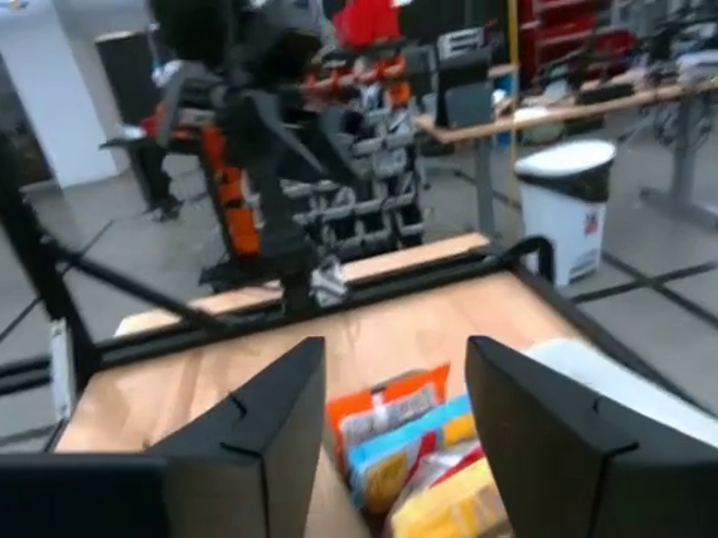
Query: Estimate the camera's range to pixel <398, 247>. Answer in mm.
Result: Roughly 2517mm
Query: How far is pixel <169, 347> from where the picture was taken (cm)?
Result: Roughly 79.1cm
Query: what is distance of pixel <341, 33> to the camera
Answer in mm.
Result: Roughly 2246mm
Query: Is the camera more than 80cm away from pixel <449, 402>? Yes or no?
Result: No
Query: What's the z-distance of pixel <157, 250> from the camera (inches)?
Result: Roughly 144.0in
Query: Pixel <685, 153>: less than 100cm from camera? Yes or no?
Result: No
